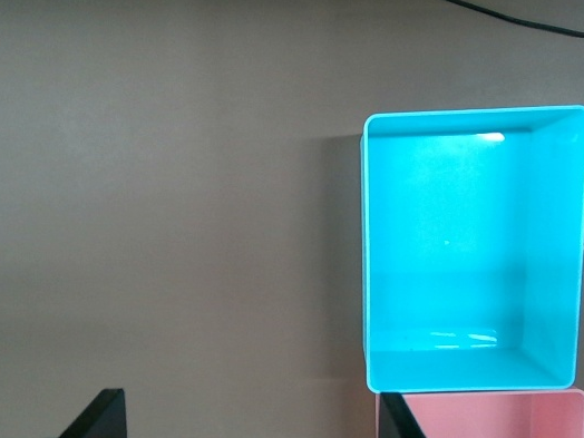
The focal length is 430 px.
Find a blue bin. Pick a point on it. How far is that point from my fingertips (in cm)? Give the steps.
Where the fingertips would meet: pixel (256, 401), depth ≈ 16.4 cm
Blue bin: pixel (474, 195), depth ≈ 56.6 cm
Ahead = object depth − fingertip depth = 56.6 − 16.4 = 40.2 cm
Right of the fingertips ≈ 26.0 cm
Down from the fingertips ≈ -12.5 cm
Distance = √(ahead² + right² + down²) = √(40.2² + 26.0² + (-12.5)²) = 49.5 cm
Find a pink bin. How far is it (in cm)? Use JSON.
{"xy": [516, 431], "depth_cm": 60.7}
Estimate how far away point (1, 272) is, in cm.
60.7
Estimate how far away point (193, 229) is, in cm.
58.8
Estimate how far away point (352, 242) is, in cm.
58.1
